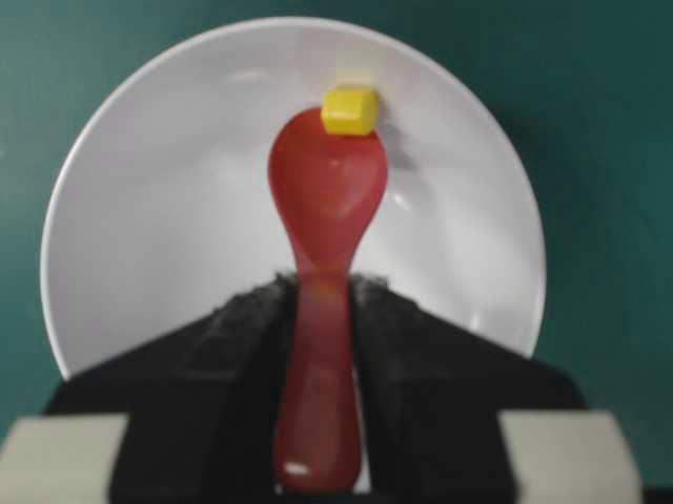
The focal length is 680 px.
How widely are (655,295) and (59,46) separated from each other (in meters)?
0.257

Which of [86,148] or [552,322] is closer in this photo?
[86,148]

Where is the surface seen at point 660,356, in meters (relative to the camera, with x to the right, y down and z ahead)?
(0.125, 0.036, 0.259)

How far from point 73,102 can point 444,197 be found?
158 mm

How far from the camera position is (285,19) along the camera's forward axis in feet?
0.676

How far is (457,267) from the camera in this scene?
23.8cm

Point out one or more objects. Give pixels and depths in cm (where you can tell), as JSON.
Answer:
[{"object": "yellow hexagonal prism block", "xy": [349, 110]}, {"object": "bowl", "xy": [159, 232], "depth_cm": 24.6}, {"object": "spoon", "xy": [324, 210]}]

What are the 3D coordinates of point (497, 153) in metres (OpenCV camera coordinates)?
(0.049, -0.032, 0.203)

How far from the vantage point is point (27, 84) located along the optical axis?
28.3 cm

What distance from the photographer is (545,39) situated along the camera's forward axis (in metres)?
0.263

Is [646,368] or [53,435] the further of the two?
[646,368]

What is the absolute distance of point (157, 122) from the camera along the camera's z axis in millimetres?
228

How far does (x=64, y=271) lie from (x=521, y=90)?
178mm

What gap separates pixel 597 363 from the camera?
0.262 meters

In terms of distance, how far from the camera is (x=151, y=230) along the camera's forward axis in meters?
0.243

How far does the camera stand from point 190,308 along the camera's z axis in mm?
253

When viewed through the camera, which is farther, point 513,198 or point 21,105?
point 21,105

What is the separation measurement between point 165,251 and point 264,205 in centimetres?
4.1
